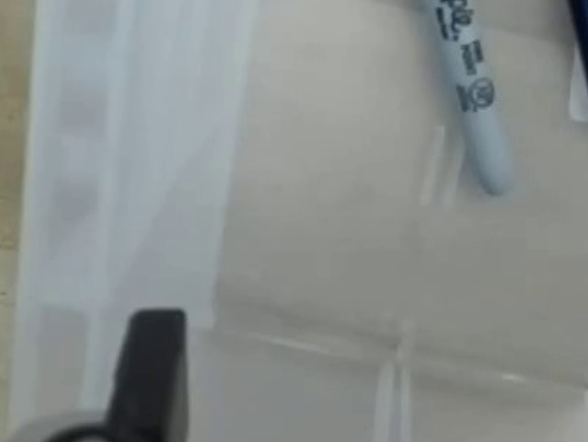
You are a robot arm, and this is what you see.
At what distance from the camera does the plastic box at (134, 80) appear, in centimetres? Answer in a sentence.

From where the picture was taken, the plastic box at (134, 80) is about 16.2 centimetres away.

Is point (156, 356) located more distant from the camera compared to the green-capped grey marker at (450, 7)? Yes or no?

No.

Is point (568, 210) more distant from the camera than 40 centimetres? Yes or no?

No.

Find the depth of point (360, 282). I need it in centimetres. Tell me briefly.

Looking through the camera, point (360, 282) is about 29.1 centimetres away.

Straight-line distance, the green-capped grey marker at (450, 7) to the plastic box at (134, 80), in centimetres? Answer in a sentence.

The green-capped grey marker at (450, 7) and the plastic box at (134, 80) sit about 11.2 centimetres from each other.

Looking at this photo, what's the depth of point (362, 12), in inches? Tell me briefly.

Along the camera's viewing axis, point (362, 12) is 10.5 inches out.

